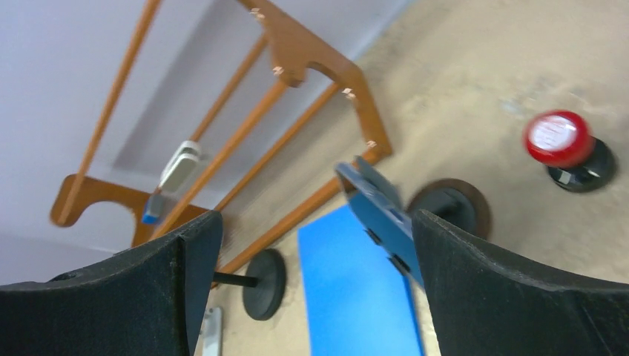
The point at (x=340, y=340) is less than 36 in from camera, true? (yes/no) Yes.
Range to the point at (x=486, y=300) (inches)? ~3.3 in.
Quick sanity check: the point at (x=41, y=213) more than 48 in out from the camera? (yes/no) No.
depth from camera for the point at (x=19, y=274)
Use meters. ~0.758 m.
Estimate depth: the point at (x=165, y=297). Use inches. ~3.7 in.
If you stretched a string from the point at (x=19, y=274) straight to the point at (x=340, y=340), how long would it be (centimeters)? ~83.5 cm.
